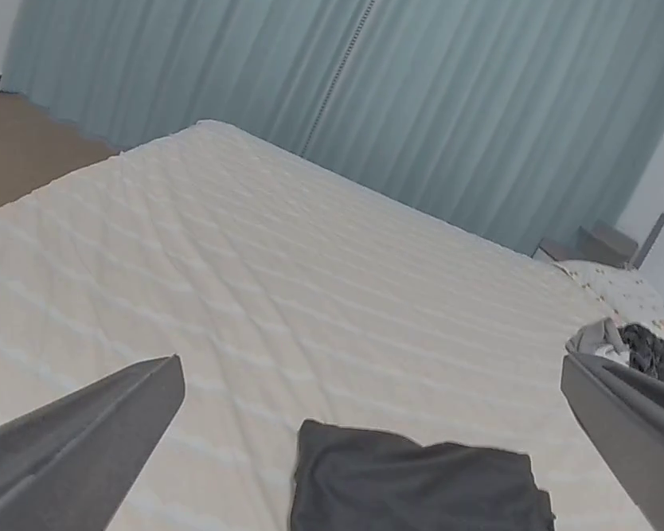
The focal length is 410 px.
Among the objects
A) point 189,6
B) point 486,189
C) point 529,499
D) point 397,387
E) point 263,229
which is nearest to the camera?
point 529,499

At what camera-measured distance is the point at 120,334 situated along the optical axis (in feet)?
1.488

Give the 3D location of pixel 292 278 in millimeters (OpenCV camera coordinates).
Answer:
(-70, 24, 752)

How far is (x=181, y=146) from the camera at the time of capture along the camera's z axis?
3.521 feet

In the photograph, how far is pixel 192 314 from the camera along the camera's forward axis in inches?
21.53

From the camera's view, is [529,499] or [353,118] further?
[353,118]

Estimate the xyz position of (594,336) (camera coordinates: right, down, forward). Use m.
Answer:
(0.635, 0.202, 0.923)

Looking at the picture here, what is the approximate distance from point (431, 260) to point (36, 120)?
6.054 feet

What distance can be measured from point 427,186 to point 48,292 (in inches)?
67.00

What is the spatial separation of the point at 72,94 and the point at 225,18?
0.867 metres

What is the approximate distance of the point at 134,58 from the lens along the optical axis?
1653 mm

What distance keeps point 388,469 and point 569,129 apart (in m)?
1.899

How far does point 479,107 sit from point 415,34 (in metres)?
0.449

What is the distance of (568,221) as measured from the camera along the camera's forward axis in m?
1.969

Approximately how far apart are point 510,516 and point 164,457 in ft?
1.181

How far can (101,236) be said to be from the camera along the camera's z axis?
22.87 inches

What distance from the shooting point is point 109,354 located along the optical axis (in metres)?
0.423

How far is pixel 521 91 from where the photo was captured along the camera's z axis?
1.671 meters

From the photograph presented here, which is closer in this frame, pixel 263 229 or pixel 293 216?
pixel 263 229

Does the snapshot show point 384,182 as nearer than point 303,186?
No

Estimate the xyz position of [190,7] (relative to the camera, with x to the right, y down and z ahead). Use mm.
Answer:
(-653, -1098, 1547)

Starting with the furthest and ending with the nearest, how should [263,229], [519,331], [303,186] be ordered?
[303,186] → [519,331] → [263,229]

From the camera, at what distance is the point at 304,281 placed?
75.9cm
